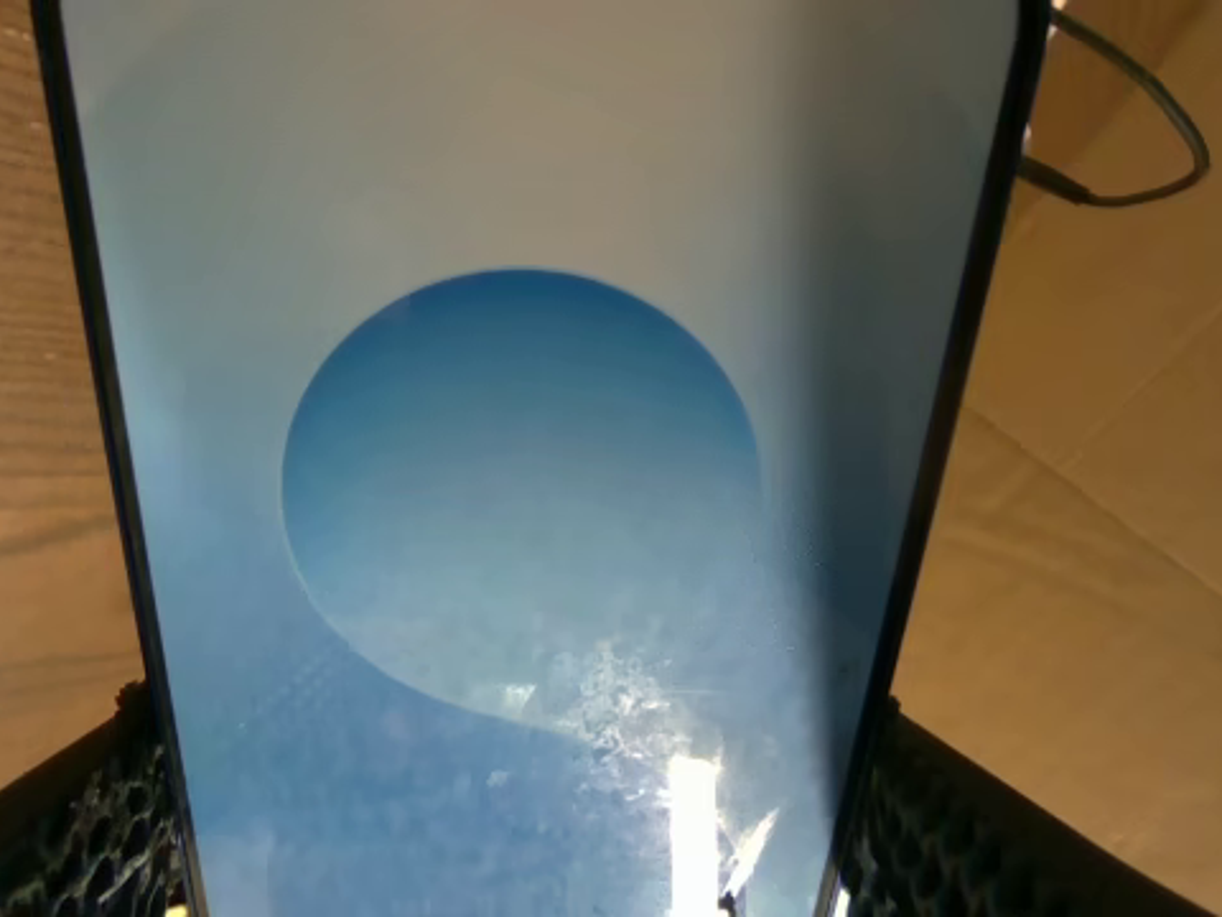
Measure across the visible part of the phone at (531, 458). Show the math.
Actual size ≈ 7.9 cm
Opposite edges: (113, 458), (943, 458)
Size in pixels = 943 - 113 = 830 px
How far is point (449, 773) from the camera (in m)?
0.091
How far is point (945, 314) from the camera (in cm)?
7.3
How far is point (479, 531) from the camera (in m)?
0.081
